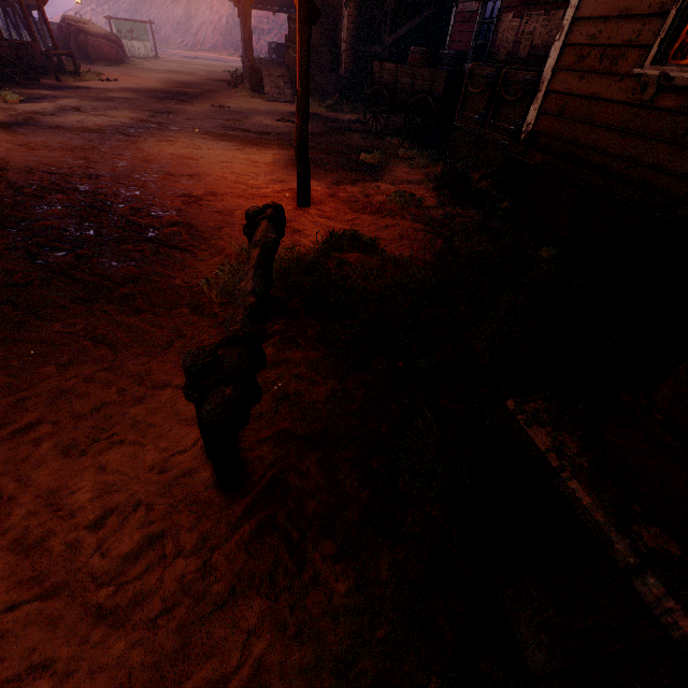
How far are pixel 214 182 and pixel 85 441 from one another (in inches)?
194

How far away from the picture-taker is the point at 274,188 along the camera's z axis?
18.5 feet

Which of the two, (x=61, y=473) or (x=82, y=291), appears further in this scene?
(x=82, y=291)

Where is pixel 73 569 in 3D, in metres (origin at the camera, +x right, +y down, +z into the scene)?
(-1.19, 0.99, 1.51)

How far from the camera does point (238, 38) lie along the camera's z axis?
4762cm

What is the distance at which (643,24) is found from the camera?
3.19 metres

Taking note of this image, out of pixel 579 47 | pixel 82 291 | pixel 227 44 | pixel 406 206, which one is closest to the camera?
pixel 82 291

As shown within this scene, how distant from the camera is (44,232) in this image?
12.6 feet

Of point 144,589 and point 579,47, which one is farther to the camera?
point 579,47

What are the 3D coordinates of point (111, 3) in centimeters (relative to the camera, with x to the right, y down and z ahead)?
(-4110, -6009, 6075)

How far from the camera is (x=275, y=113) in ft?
37.9

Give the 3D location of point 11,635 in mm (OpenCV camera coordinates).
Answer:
(-1275, 1119, 1318)

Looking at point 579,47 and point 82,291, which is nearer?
point 82,291

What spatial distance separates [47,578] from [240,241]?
308 cm

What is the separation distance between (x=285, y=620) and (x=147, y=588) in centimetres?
60

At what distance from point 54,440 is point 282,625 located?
63.2 inches

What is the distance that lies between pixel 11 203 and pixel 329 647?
5940 mm

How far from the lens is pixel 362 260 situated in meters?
3.90

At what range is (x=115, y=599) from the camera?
56.1 inches

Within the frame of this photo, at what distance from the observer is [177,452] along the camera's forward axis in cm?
195

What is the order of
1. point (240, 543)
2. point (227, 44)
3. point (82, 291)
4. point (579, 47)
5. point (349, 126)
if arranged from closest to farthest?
point (240, 543), point (82, 291), point (579, 47), point (349, 126), point (227, 44)

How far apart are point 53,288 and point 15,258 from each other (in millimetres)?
792

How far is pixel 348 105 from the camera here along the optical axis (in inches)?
562
